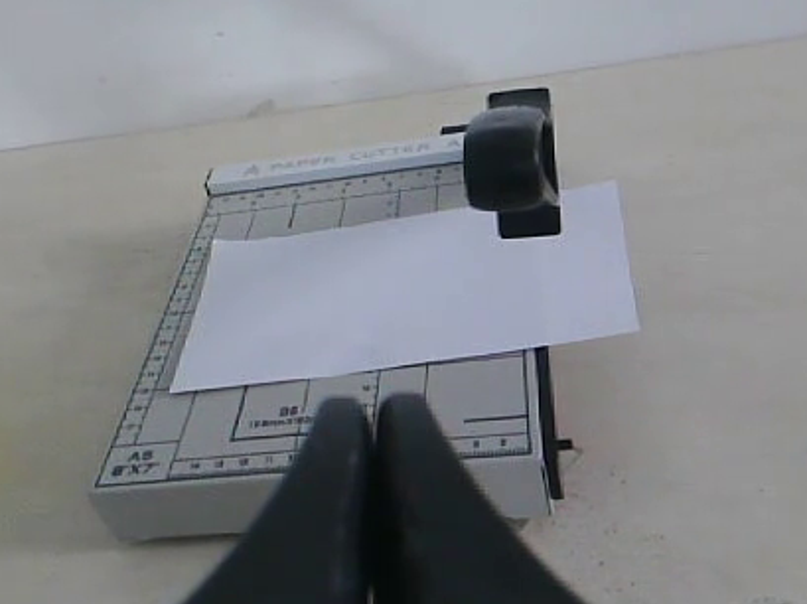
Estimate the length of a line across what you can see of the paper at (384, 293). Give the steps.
Real size ≈ 20.5 cm
Edges: (192, 322), (625, 257)
Apparent size = √((625 − 192)² + (322 − 257)²) = 438 px
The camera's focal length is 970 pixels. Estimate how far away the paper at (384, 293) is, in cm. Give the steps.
Distance = focal length × real size / apparent size = 970 × 20.5 / 438 = 45.4 cm
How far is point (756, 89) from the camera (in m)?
0.597
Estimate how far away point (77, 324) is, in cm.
55.0
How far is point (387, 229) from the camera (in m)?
0.494
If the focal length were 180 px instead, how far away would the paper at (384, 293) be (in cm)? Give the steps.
Distance = focal length × real size / apparent size = 180 × 20.5 / 438 = 8.4 cm
